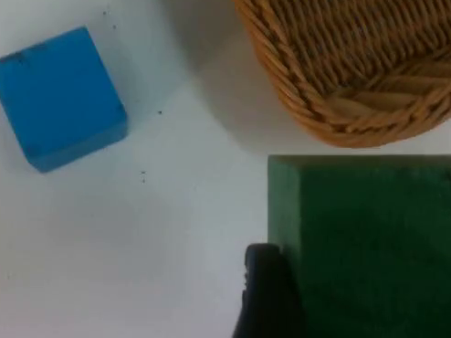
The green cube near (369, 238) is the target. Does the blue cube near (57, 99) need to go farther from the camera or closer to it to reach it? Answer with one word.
closer
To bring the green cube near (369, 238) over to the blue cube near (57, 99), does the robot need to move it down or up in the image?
up
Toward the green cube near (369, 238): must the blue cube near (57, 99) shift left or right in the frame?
right
